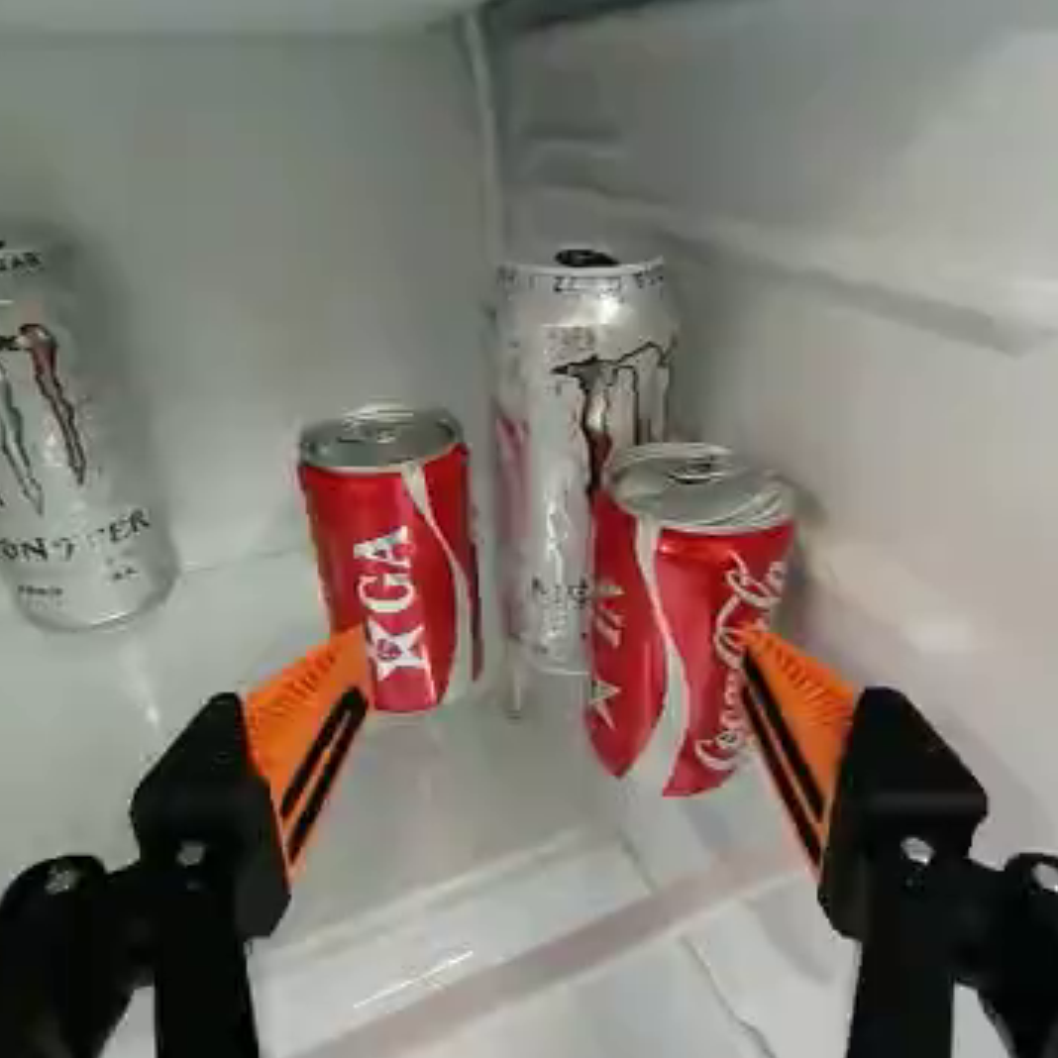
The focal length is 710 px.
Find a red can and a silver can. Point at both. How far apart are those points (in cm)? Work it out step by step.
Red can: pixel (387, 557), depth ≈ 23.0 cm
Silver can: pixel (581, 447), depth ≈ 22.9 cm
Gap in the image plane ≈ 7.2 cm
Depth gap = 23.0 - 22.9 = 0.1 cm
Total distance = √(gap in the image plane² + depth gap²) = √(7.2² + 0.1²) = 7.2 cm
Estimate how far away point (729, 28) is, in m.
0.20
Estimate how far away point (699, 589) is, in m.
0.19
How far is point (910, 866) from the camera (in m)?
0.11
